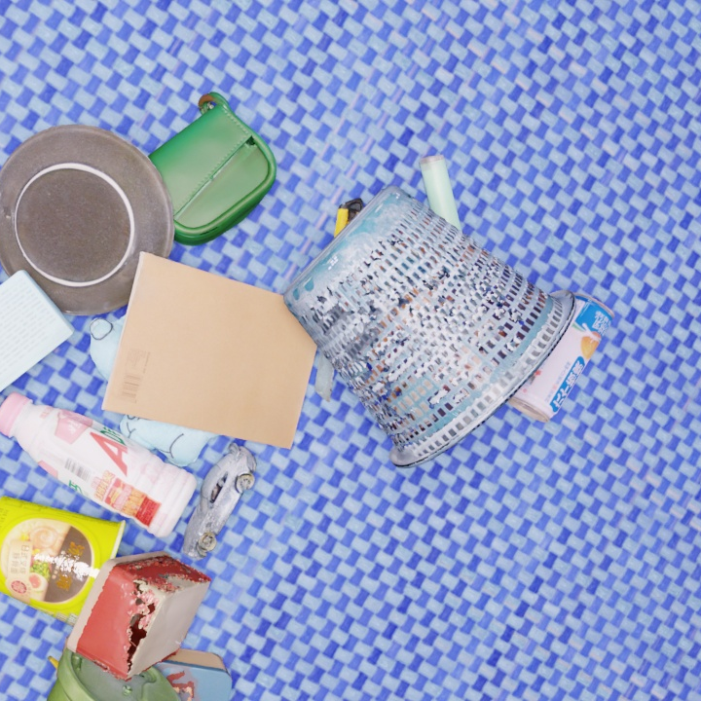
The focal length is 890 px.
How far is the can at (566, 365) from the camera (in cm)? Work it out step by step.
Edge pixels: (599, 300), (527, 416)
Real size ~ 14.5 cm
Apparent size = sqrt((599 - 527)**2 + (416 - 300)**2) = 137 px
Distance from the camera = focal length * real size / apparent size = 890 * 14.5 / 137 = 94.2 cm
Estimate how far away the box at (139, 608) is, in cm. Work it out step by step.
Edge pixels: (169, 554), (110, 673)
Real size ~ 12.1 cm
Apparent size = sqrt((169 - 110)**2 + (673 - 554)**2) = 133 px
Distance from the camera = focal length * real size / apparent size = 890 * 12.1 / 133 = 81.0 cm
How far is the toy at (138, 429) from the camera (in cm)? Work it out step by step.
Edge pixels: (89, 322), (195, 462)
Real size ~ 17.1 cm
Apparent size = sqrt((195 - 89)**2 + (462 - 322)**2) = 176 px
Distance from the camera = focal length * real size / apparent size = 890 * 17.1 / 176 = 86.5 cm
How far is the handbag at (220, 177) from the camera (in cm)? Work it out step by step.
Edge pixels: (268, 146), (174, 240)
Real size ~ 12.9 cm
Apparent size = sqrt((268 - 174)**2 + (240 - 146)**2) = 133 px
Distance from the camera = focal length * real size / apparent size = 890 * 12.9 / 133 = 86.3 cm
